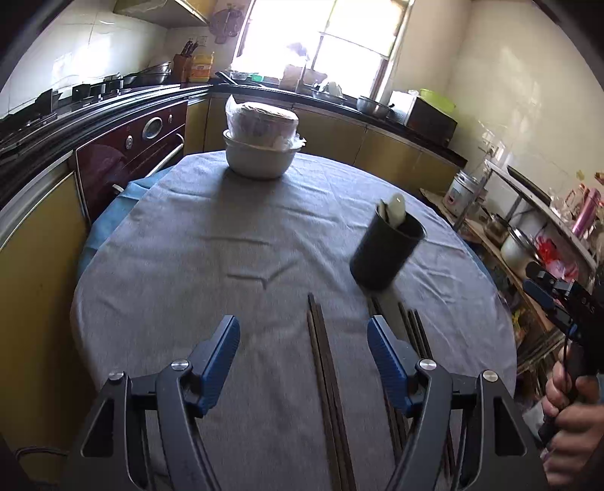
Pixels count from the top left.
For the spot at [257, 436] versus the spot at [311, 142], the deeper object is the spot at [311, 142].
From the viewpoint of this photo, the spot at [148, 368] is 166 millimeters away.
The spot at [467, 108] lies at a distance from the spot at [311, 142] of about 1359 millimeters.
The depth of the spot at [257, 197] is 432 millimeters.
